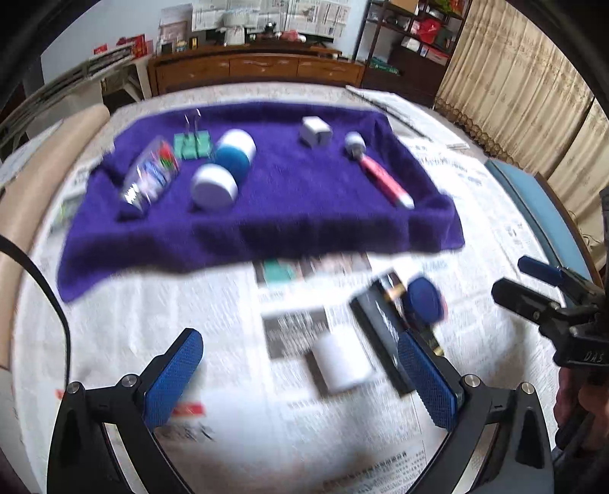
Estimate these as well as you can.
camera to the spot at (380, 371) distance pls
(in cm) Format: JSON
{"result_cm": 13.5}
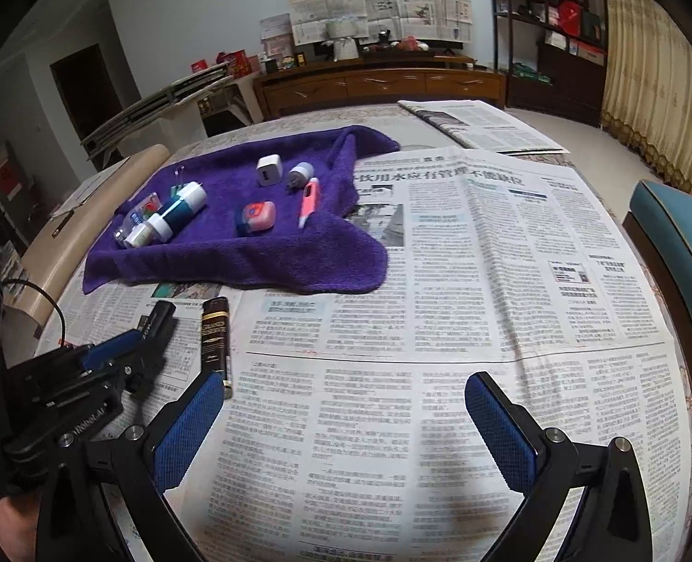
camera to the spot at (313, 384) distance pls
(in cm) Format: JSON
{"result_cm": 15.9}
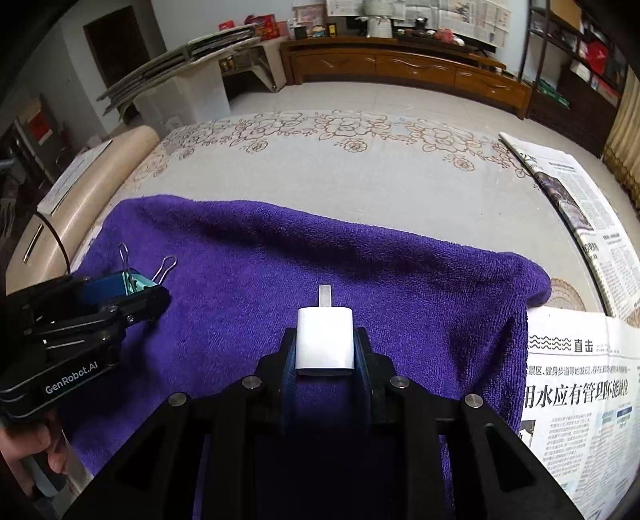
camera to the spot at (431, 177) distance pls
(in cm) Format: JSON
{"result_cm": 19.1}
